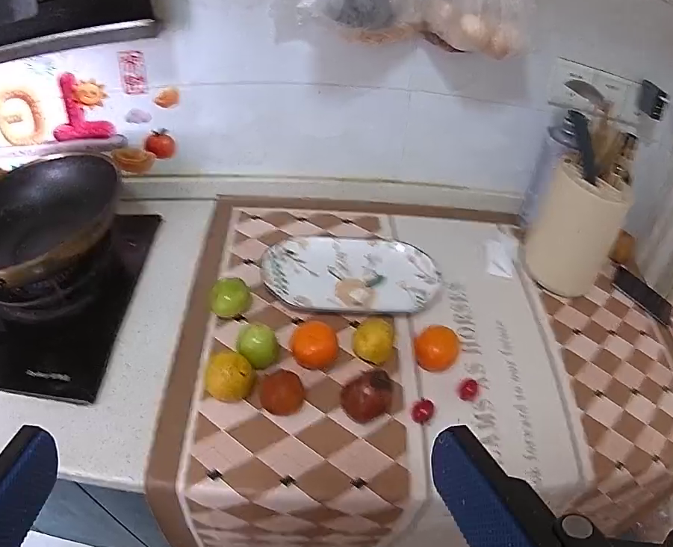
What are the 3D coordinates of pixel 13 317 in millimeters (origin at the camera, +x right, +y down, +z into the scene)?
(-502, 66, 589)

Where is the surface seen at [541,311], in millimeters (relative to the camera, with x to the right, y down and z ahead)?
(351, 60, 720)

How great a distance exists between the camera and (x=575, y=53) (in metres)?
0.677

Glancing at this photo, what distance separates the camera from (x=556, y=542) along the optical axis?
0.071 meters

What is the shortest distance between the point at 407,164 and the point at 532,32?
0.352 m

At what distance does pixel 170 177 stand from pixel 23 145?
0.321 metres

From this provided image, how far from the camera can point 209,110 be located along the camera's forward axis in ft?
2.434

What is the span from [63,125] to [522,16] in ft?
2.661

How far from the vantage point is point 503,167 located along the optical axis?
2.790 feet

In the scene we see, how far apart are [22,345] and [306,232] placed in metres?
0.509

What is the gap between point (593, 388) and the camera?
0.615m

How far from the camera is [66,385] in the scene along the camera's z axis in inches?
20.60

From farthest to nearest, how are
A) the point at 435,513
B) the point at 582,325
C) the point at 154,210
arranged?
the point at 154,210, the point at 582,325, the point at 435,513

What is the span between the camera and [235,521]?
0.500m

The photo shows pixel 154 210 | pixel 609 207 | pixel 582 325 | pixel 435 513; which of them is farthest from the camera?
pixel 154 210

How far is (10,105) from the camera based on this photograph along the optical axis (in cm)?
67.0

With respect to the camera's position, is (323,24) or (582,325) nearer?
(323,24)

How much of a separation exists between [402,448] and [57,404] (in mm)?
450

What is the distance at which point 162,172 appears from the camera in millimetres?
822

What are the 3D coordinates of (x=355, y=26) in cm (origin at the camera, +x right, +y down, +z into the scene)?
(3.9, -33.2, 55.8)

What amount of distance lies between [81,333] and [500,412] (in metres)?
0.604

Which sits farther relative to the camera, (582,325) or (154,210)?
(154,210)

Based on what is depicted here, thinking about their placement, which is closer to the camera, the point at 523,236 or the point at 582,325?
the point at 582,325
